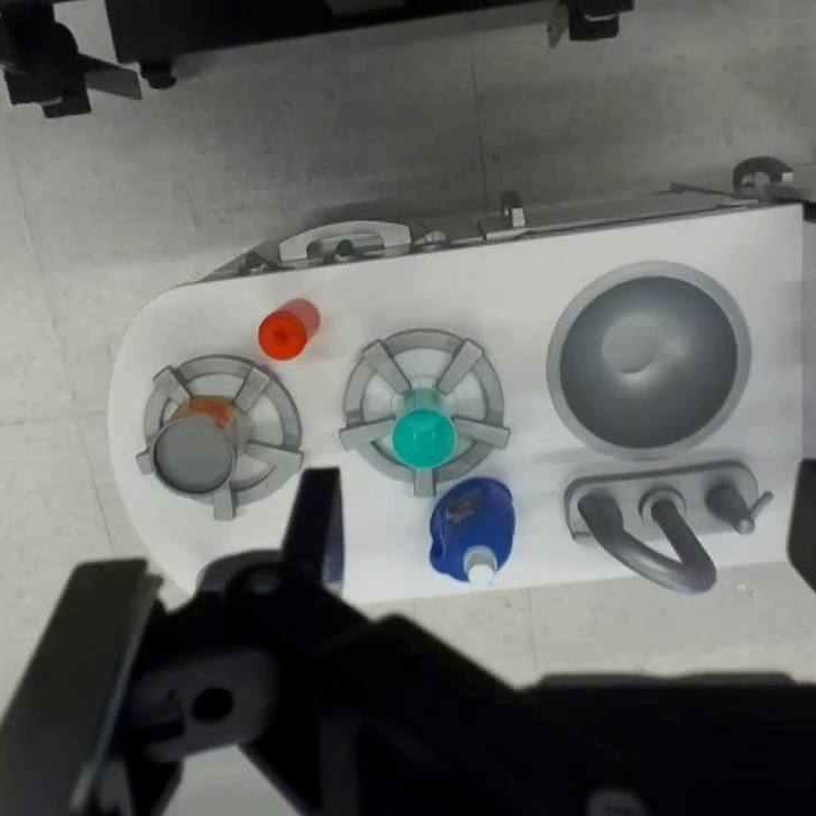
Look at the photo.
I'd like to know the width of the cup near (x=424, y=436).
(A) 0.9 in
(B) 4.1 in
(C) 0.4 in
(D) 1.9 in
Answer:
D
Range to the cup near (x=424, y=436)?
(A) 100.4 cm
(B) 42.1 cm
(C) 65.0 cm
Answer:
C
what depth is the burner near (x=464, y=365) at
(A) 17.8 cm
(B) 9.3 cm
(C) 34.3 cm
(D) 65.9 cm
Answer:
D
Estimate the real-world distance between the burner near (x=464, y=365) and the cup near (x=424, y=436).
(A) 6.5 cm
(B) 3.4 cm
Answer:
A
